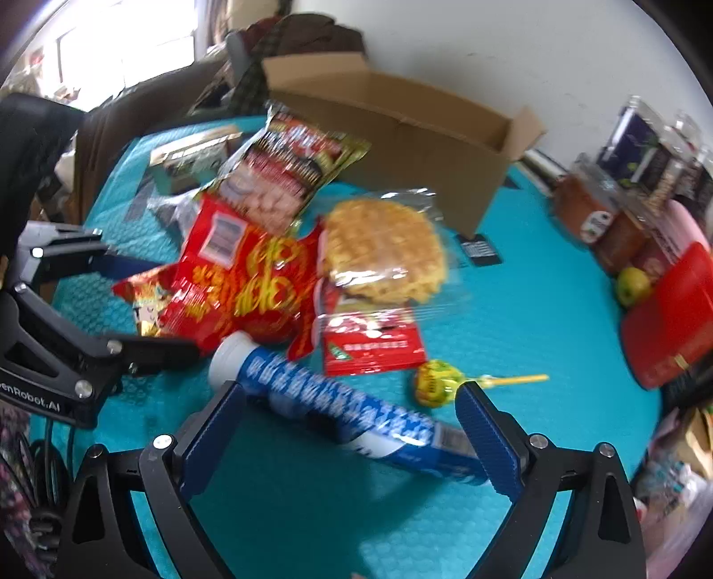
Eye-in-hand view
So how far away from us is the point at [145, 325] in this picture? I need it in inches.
4.6 inches.
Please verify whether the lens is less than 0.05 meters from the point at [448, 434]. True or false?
False.
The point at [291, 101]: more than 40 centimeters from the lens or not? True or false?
False.
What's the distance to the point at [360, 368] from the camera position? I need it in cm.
14.8 centimeters.
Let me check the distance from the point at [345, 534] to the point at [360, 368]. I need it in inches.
3.6 inches.
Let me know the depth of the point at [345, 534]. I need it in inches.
3.9 inches.
